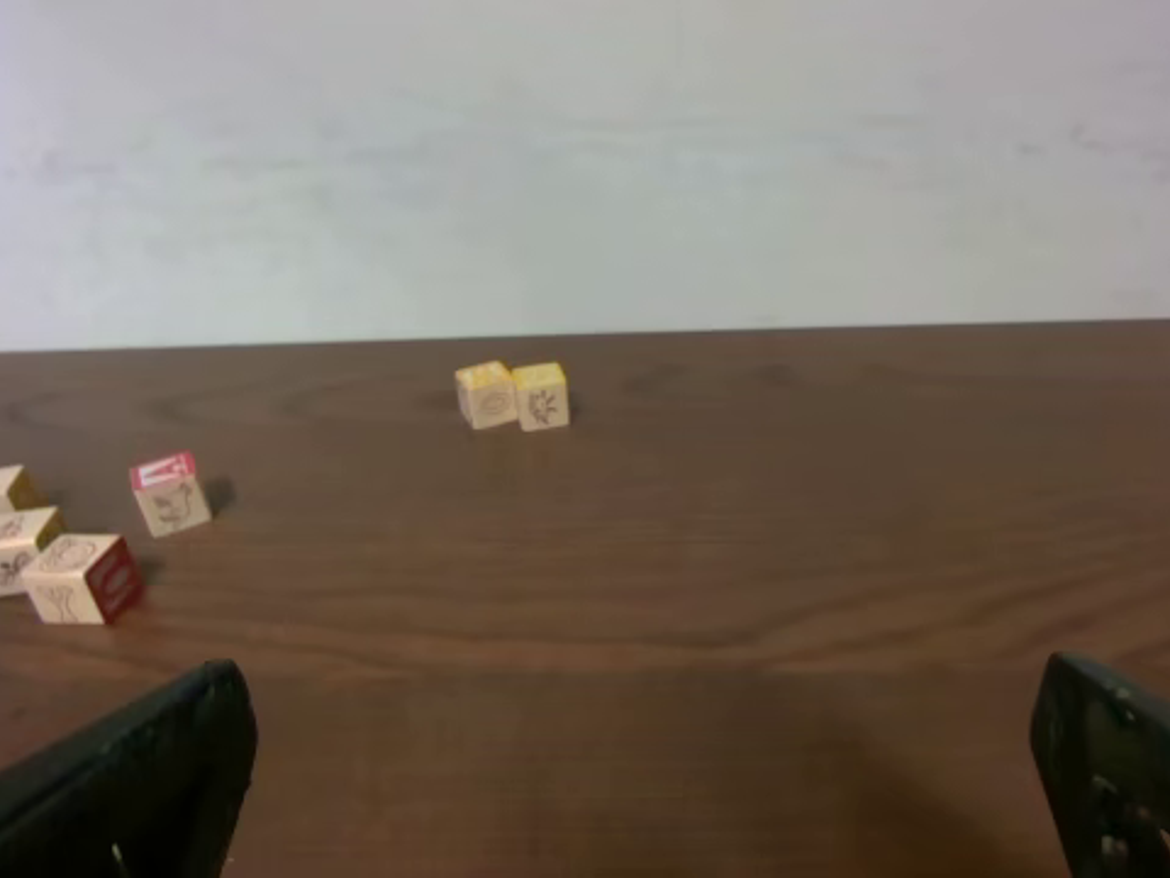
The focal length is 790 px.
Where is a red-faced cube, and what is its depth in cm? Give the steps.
Pixel: (84, 584)
Endpoints: (81, 535), (81, 623)
Span in pixels = 623 − 535 = 88 px
True span ≈ 3.9 cm
Depth = focal length × true span ÷ span in pixels = 790 × 3.9 ÷ 88 = 35.0 cm
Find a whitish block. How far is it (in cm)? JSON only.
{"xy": [13, 535], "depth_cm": 36.3}
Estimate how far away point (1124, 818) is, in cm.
7.6
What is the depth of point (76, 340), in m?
0.626
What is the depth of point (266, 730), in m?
0.302
